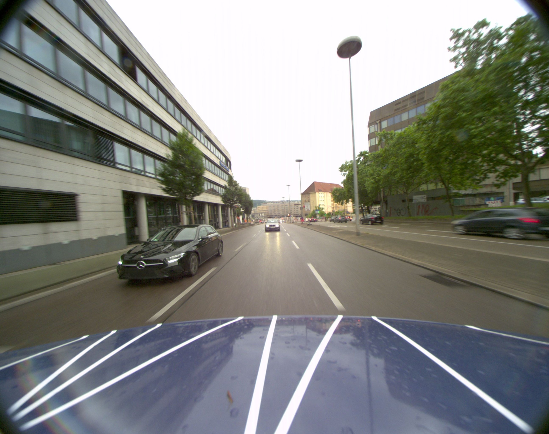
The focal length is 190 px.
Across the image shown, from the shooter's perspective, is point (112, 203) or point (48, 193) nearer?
point (48, 193)

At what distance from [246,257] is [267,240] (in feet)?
18.0

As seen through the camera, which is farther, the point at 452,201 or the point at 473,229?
the point at 452,201

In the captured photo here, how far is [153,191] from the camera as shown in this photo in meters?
16.6

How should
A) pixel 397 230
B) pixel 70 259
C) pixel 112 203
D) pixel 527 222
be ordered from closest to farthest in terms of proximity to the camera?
pixel 527 222 < pixel 70 259 < pixel 112 203 < pixel 397 230

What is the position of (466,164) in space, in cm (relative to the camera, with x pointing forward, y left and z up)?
(2023, -2007, 569)

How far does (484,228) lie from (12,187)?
2150cm

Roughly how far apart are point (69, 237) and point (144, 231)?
249 inches

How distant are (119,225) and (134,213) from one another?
374cm

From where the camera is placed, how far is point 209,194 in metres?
30.5

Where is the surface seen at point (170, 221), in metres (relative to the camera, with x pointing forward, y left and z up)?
(21.51, 11.68, -0.30)

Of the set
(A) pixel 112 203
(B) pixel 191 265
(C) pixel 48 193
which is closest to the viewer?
(B) pixel 191 265

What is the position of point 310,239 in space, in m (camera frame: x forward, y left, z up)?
(13.10, -2.35, -1.39)

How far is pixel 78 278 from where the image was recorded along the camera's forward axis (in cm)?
532

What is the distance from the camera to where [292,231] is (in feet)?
67.1

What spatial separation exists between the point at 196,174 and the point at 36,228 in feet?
25.7

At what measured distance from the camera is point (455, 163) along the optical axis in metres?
22.1

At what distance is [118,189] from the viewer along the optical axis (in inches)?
510

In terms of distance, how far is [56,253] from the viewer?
29.9ft

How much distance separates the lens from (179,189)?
12737 mm

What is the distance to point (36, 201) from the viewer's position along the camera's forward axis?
8.39 m

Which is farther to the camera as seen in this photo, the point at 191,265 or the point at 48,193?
the point at 48,193

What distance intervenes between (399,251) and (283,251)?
4736 mm
